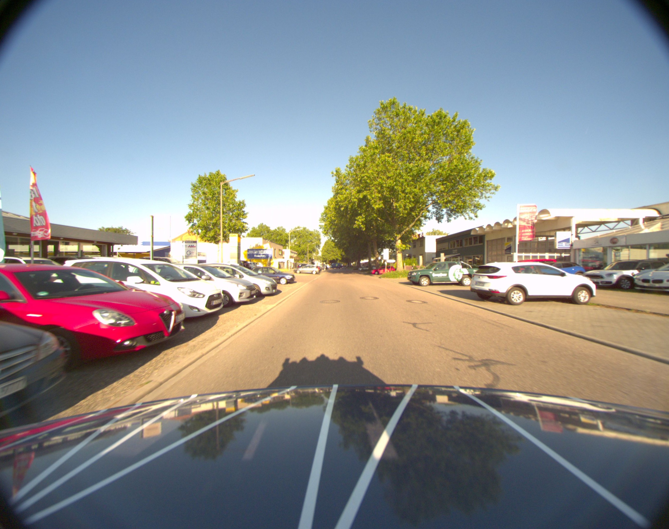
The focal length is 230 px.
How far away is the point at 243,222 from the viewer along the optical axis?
119 feet

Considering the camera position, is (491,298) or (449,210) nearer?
(491,298)

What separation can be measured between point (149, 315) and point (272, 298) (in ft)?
24.2

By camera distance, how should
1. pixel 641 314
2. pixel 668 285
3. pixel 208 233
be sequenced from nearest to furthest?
1. pixel 641 314
2. pixel 668 285
3. pixel 208 233

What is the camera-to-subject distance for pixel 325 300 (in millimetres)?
11163

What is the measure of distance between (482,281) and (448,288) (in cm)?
851

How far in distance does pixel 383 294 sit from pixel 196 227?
29390mm

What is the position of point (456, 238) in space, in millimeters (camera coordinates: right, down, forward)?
(19843, -4741, 38641)

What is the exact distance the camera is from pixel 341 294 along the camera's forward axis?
44.3ft

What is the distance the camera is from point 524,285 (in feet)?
29.3

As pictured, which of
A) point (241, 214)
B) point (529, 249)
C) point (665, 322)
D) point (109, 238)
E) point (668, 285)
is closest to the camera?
point (665, 322)

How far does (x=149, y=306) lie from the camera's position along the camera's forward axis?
172 inches

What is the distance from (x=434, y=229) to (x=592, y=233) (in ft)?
180

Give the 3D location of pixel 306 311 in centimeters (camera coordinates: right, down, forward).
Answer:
(-105, 160, 853)

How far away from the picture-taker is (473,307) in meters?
9.70

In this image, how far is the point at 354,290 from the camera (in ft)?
48.6

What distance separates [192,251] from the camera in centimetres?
2281

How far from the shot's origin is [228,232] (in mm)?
33608

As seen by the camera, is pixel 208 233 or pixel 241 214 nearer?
pixel 208 233

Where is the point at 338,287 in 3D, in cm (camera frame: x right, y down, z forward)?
(17, 141, 1643)

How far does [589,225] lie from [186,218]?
149ft

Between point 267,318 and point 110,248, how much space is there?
1959 cm

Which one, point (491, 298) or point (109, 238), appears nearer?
point (491, 298)
